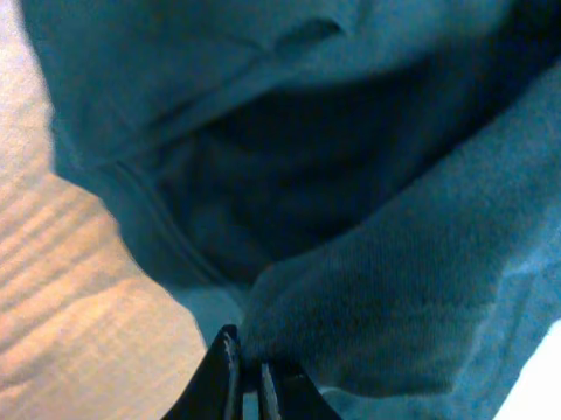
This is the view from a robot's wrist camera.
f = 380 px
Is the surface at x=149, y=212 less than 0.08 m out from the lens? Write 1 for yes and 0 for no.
0
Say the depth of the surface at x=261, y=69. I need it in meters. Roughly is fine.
Roughly 0.15 m
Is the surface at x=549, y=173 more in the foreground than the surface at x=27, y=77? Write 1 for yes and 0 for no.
1
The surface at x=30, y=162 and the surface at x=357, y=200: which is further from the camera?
The surface at x=30, y=162
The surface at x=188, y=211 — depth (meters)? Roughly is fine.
Roughly 0.16 m
